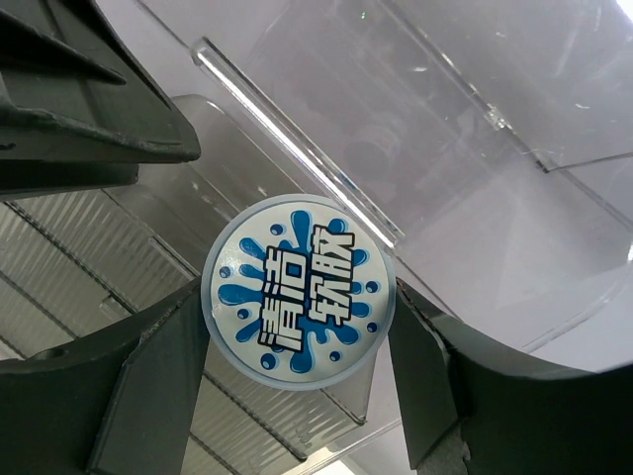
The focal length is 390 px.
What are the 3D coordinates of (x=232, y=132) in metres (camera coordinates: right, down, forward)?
(-0.076, -0.101, 0.349)

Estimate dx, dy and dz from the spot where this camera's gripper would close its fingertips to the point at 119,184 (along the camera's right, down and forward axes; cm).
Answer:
(-7.3, -4.0, 0.5)

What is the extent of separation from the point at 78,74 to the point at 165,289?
0.404ft

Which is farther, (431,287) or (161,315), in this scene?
(431,287)

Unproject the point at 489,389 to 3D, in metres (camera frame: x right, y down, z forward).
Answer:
(0.028, 0.024, 0.063)

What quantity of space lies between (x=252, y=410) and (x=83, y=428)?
0.159m

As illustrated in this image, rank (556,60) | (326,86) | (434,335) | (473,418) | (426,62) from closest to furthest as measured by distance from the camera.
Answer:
(473,418) → (434,335) → (556,60) → (426,62) → (326,86)

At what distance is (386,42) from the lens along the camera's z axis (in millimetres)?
284

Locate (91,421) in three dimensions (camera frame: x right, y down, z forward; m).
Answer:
(-0.040, 0.031, 0.067)

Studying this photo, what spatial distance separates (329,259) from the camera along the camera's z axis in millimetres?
127

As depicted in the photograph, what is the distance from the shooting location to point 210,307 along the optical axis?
0.402ft

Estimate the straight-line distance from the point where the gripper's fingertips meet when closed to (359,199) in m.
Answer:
0.200

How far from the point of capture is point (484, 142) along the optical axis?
0.955 ft

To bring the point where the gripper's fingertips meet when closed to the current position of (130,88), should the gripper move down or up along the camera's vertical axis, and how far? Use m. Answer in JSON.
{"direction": "up", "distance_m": 0.064}

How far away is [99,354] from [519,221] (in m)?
0.303

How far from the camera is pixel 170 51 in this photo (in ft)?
1.084

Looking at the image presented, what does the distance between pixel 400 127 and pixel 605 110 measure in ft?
0.450

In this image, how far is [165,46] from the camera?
328 millimetres

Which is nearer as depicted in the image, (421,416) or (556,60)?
(421,416)

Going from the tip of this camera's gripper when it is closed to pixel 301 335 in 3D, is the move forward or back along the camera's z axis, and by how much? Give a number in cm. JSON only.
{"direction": "back", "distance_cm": 2.6}

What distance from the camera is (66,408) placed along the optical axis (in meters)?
0.060

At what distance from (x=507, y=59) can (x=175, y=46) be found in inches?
10.32

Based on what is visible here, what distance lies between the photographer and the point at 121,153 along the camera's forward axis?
0.368 feet

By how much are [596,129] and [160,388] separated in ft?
0.993

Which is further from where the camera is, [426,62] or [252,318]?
[426,62]

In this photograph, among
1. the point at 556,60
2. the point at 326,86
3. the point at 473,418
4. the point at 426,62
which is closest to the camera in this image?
the point at 473,418

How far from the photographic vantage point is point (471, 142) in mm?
295
